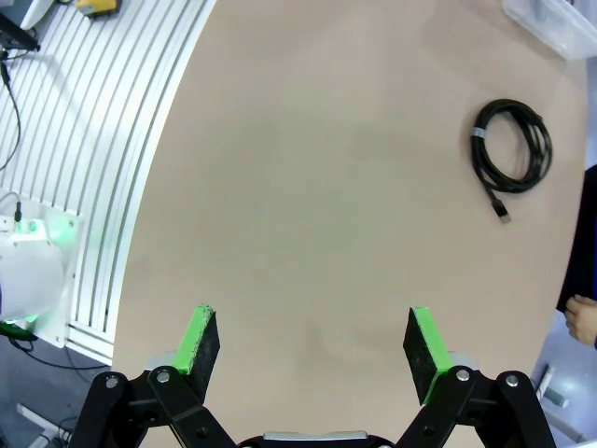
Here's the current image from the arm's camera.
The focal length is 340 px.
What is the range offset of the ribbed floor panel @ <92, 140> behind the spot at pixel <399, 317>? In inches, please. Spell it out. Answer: four inches
